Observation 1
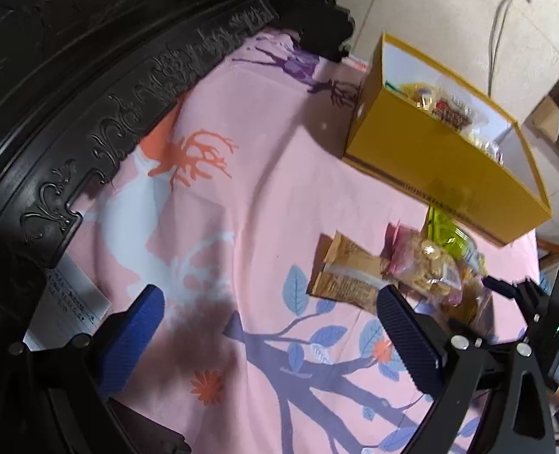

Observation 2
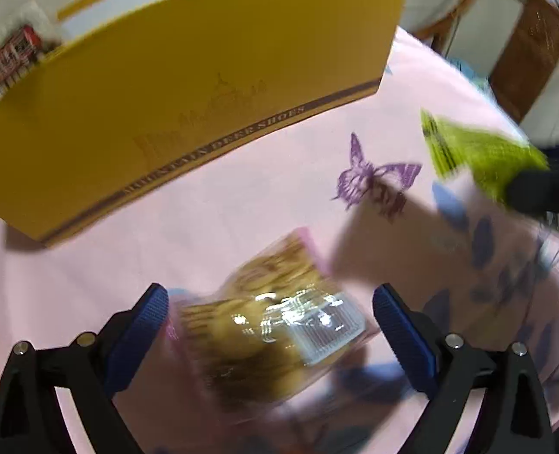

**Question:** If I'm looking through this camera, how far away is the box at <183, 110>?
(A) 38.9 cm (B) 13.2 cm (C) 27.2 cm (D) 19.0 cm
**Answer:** B

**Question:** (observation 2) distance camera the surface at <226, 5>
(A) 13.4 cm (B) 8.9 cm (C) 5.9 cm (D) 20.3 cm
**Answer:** B

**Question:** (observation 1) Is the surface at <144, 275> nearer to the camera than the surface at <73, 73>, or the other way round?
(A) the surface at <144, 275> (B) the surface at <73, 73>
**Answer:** B

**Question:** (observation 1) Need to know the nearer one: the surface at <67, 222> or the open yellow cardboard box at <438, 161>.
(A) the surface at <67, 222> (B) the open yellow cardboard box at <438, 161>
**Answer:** A

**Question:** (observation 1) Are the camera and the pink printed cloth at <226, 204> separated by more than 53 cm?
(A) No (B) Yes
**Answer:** A

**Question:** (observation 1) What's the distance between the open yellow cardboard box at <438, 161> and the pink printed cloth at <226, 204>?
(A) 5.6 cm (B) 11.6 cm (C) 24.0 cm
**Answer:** C

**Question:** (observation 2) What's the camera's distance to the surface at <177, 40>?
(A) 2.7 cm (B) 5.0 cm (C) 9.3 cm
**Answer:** C

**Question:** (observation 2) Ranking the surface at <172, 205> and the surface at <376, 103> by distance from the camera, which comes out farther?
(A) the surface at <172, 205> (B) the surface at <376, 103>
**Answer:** B

